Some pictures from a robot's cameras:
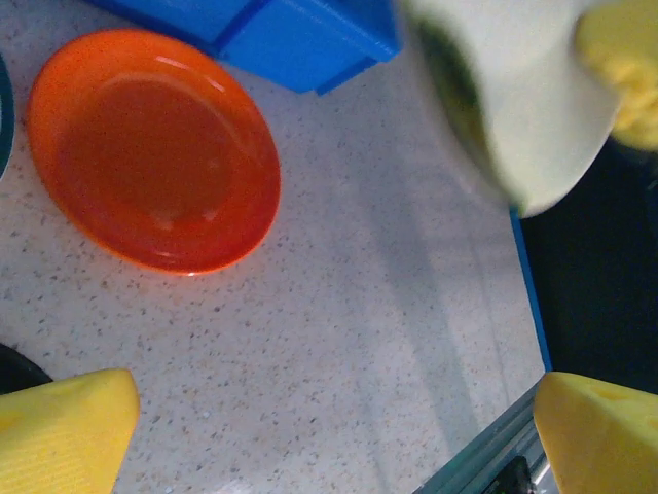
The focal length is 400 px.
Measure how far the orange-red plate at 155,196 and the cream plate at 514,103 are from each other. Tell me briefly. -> Estimated: 19.7 cm.
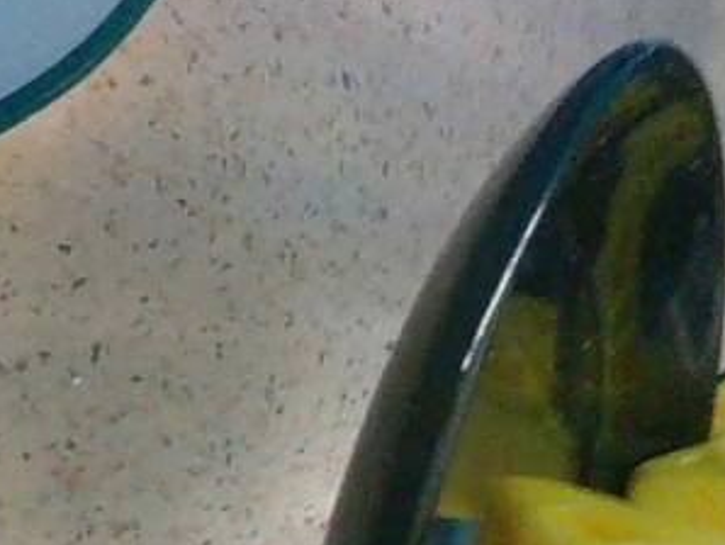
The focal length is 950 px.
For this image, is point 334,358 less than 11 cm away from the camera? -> nope
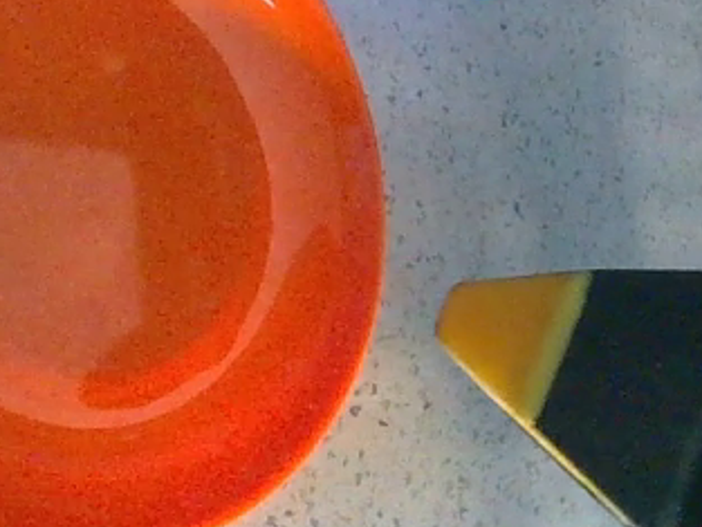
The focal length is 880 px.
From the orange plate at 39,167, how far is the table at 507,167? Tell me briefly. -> About 18.2 cm apart.
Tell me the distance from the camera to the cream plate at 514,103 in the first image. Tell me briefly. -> 13.7 cm.
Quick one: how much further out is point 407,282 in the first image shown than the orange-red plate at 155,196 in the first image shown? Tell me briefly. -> 17.1 cm, approximately.
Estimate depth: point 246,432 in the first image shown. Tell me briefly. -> The depth is 25.2 cm.
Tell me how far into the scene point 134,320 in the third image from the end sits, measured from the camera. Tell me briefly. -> 21.9 cm.
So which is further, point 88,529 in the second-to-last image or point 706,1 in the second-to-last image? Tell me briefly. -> Farther: point 706,1 in the second-to-last image
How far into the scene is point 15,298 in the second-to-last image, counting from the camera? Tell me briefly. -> Roughly 16.1 cm.
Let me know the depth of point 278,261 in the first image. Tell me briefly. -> Approximately 29.8 cm.
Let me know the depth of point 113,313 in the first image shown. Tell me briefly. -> Roughly 21.3 cm from the viewpoint.
